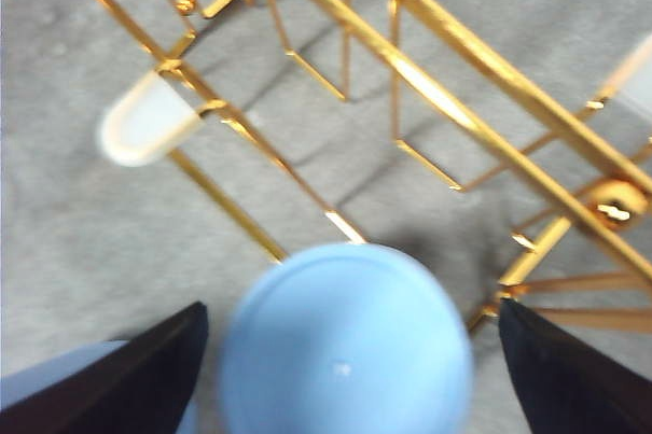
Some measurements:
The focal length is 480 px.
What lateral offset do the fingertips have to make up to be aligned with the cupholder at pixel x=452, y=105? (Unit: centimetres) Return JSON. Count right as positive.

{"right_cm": 1.8}

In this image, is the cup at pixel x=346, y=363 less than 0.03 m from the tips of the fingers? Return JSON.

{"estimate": true}

